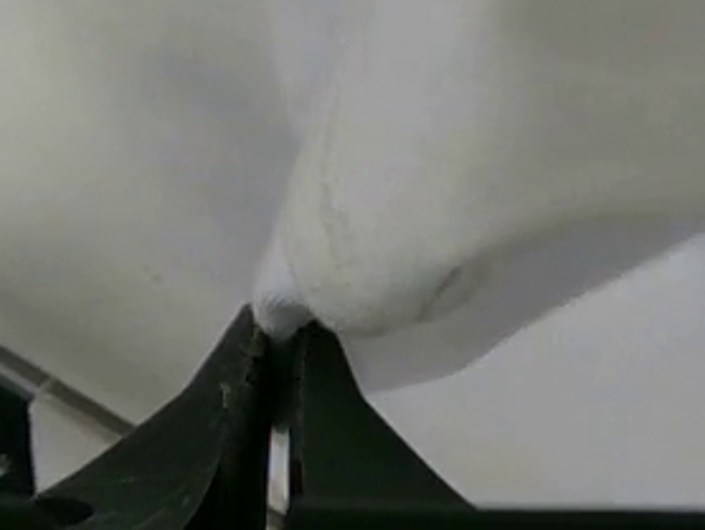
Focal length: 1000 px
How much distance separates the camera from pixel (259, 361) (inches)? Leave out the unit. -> 4.8
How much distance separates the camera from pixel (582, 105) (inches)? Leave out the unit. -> 9.2
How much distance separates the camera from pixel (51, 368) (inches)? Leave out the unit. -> 17.8
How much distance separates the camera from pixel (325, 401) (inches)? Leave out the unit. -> 4.1
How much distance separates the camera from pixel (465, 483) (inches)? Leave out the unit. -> 13.7
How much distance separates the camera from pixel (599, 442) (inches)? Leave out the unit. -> 12.2
